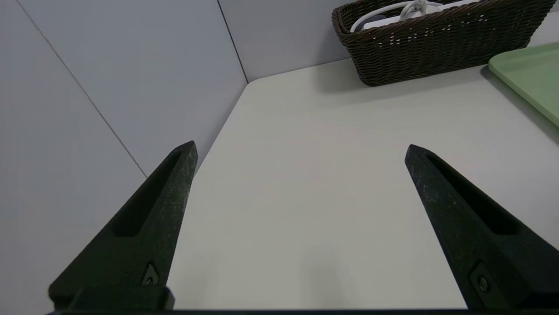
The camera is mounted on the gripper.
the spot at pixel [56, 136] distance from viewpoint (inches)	9.7
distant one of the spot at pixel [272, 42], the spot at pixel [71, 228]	spot at pixel [272, 42]
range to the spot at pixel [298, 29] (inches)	23.1
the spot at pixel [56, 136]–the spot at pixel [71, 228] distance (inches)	3.2
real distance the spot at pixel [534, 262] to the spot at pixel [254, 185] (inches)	11.8
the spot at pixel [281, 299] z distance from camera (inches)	8.9
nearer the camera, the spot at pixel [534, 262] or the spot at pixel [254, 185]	spot at pixel [534, 262]
